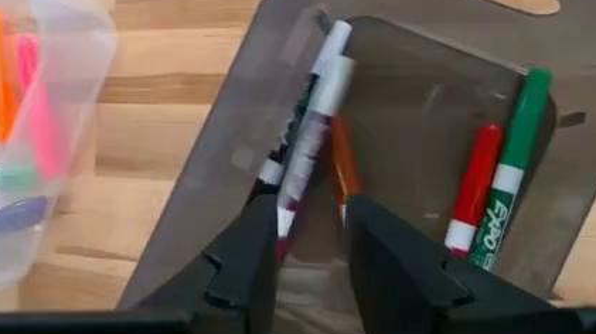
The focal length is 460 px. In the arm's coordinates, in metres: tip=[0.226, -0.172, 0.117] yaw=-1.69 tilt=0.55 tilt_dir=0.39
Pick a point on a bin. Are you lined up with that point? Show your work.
Bin: at (433, 106)
Going straight down, the gripper lands at: (365, 198)
Offset right in the image ~ 0.034 m
Offset up in the image ~ 0.044 m
Image right, in the arm's axes = (cos(yaw), sin(yaw)) = (cos(-1.69), sin(-1.69)) = (-0.119, -0.993)
Image up, in the arm's axes = (-sin(yaw), cos(yaw)) = (0.993, -0.119)
Move = offset right * image right + offset up * image up = 0.034 * (-0.119, -0.993) + 0.044 * (0.993, -0.119) = (0.040, -0.039) m
Target = tip + move = (0.226, -0.172) + (0.040, -0.039) = (0.266, -0.211) m
Length of the move = sqrt(0.040**2 + (-0.039)**2) = 0.056 m
Lined up (within 0.02 m)? 0.056 >= 0.02, so no
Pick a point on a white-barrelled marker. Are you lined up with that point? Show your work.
White-barrelled marker: at (309, 125)
Going straight down, the gripper lands at: (365, 198)
Offset right in the image ~ -0.025 m
Offset up in the image ~ 0.036 m
Image right, in the arm's axes = (cos(yaw), sin(yaw)) = (cos(-1.69), sin(-1.69)) = (-0.119, -0.993)
Image up, in the arm's axes = (-sin(yaw), cos(yaw)) = (0.993, -0.119)
Move = offset right * image right + offset up * image up = -0.025 * (-0.119, -0.993) + 0.036 * (0.993, -0.119) = (0.039, 0.021) m
Target = tip + move = (0.226, -0.172) + (0.039, 0.021) = (0.265, -0.151) m
Length of the move = sqrt(0.039**2 + 0.021**2) = 0.044 m
Lined up (within 0.02 m)? 0.044 >= 0.02, so no
